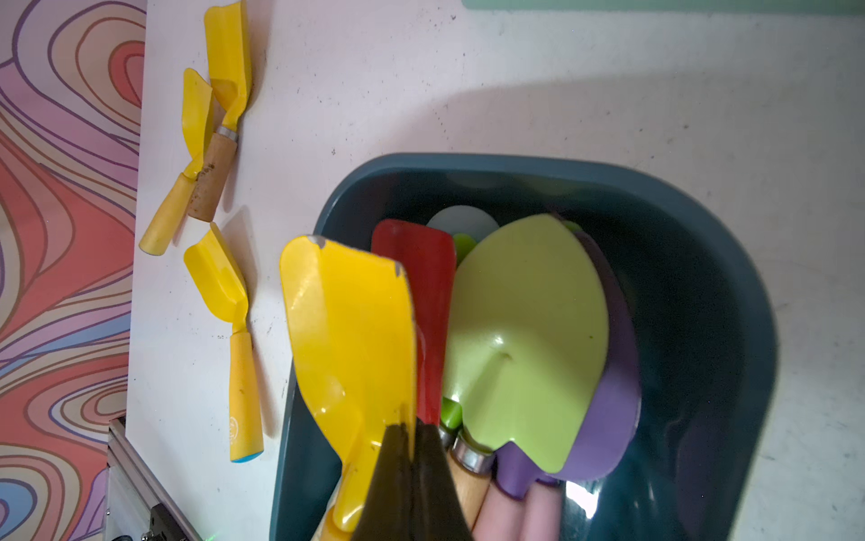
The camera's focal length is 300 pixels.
What's the grasp width for the lime-green scoop at pixel x=530, y=325?
A. 6.2 cm B. 4.2 cm
Answer: A
Estimate how far from the lens the lime-green scoop at pixel x=530, y=325 is.
A. 12.3 cm B. 23.3 cm
Answer: A
Need the lime-green scoop at pixel x=530, y=325's length.
A. 14.3 cm B. 22.7 cm C. 9.0 cm D. 36.1 cm
Answer: C
